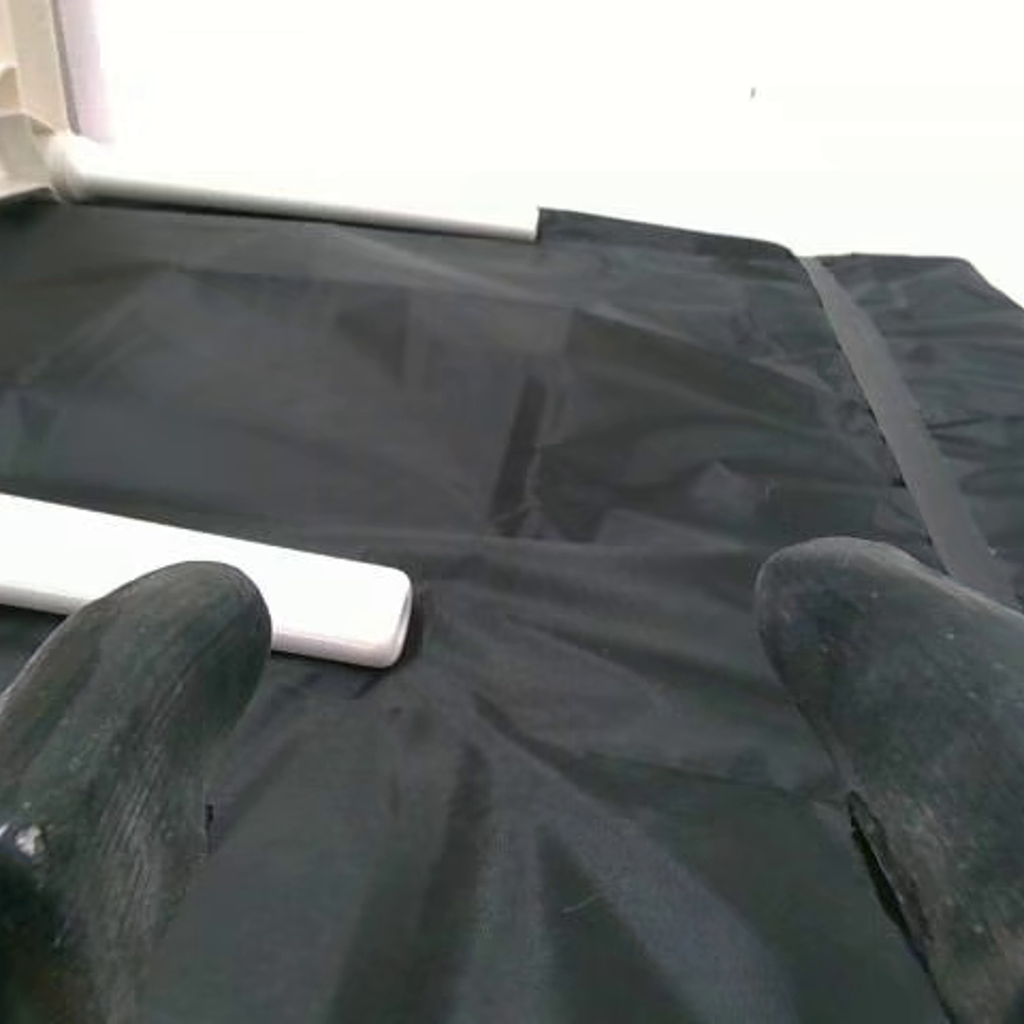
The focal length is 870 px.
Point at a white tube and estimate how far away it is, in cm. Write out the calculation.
Position in the image: (88, 169)
Edge pixels: (51, 163), (533, 238)
Span in the image = √((533 - 51)² + (238 - 163)²) = 488 px
Physical span ≈ 37.0 cm
Distance = focal length · physical span / span in the image = 870 · 37.0 / 488 = 66.0 cm
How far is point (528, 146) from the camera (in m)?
0.674
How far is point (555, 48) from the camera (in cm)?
63.9
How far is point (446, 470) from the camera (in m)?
0.335
